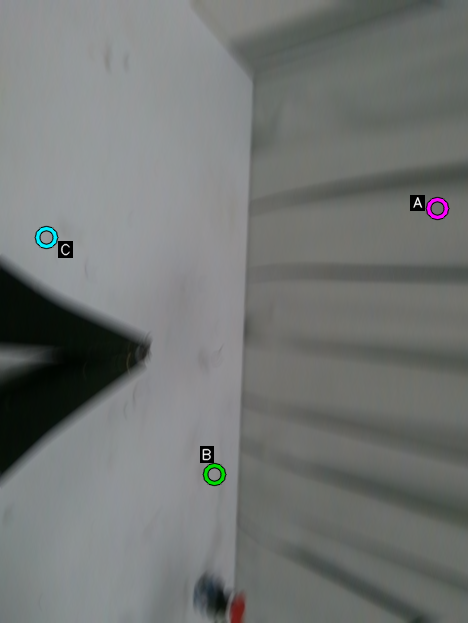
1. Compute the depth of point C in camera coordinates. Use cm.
37.1 cm
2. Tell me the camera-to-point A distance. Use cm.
51.1 cm
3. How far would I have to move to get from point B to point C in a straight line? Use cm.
46.7 cm
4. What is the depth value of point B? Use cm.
64.8 cm
